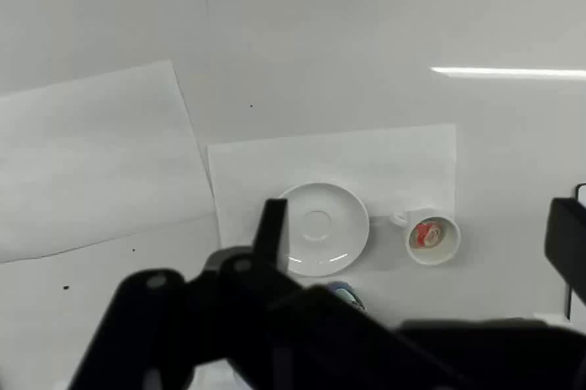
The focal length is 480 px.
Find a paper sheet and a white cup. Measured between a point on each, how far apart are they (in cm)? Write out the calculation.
Paper sheet: at (55, 168), depth ≈ 52.3 cm
White cup: at (430, 227), depth ≈ 55.5 cm
Gap in the image plane ≈ 41.7 cm
Depth gap = 55.5 - 52.3 = 3.2 cm
Total distance = sqrt(gap in the image plane^2 + depth gap^2) = sqrt(41.7^2 + 3.2^2) = 41.8 cm
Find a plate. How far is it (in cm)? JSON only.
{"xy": [327, 213], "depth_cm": 56.4}
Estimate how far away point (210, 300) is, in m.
0.111
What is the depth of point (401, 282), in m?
0.606
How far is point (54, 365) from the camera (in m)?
0.600
